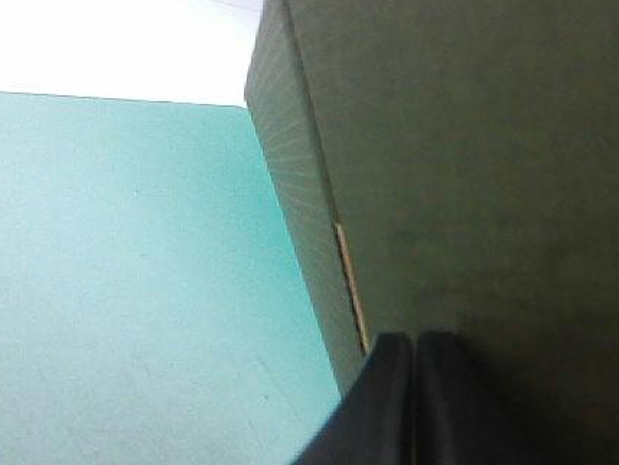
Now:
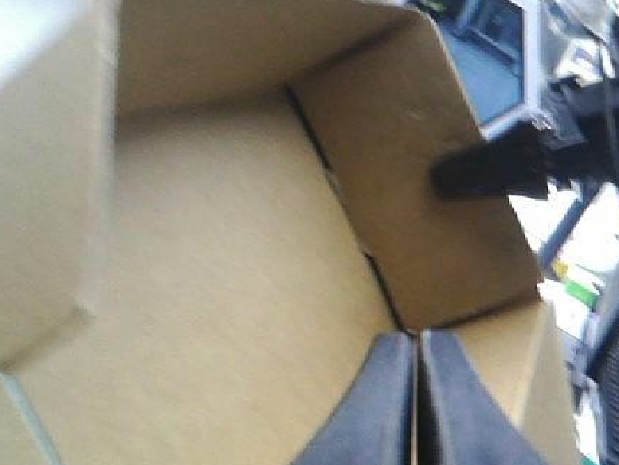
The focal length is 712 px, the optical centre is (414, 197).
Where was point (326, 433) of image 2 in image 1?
on the gripper
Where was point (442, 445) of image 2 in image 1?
on the gripper
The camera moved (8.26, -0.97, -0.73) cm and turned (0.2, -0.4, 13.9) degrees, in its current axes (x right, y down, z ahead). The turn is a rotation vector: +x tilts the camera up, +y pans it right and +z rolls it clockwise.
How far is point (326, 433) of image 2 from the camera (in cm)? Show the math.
Same point in image 1: it moves with the camera, so can't triangulate
Depth by eye ≈ 8.5 cm
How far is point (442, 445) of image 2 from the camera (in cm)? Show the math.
Same point in image 1: it moves with the camera, so can't triangulate
Depth by eye ≈ 8.3 cm
